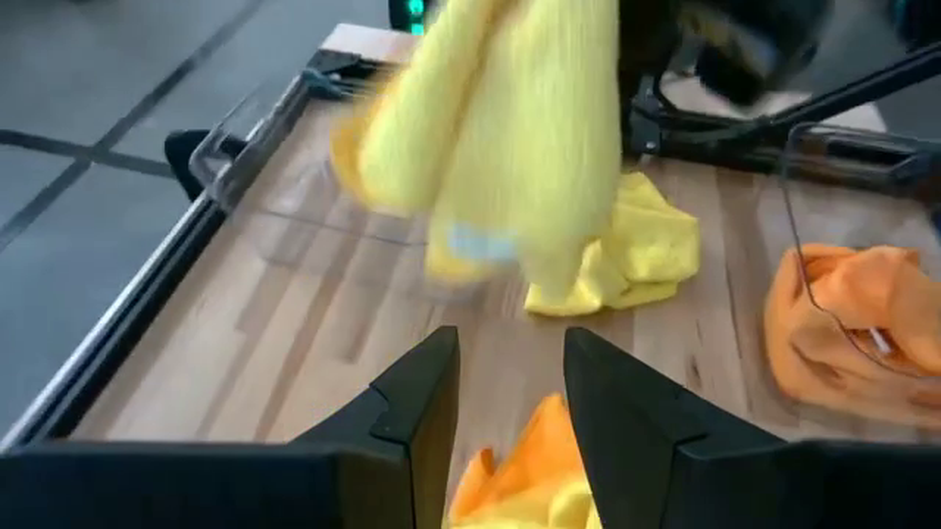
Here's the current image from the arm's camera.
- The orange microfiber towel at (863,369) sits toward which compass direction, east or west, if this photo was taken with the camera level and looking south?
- West
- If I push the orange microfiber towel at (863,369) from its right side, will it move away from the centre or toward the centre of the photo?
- Toward the centre
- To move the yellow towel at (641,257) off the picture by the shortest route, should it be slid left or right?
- Right
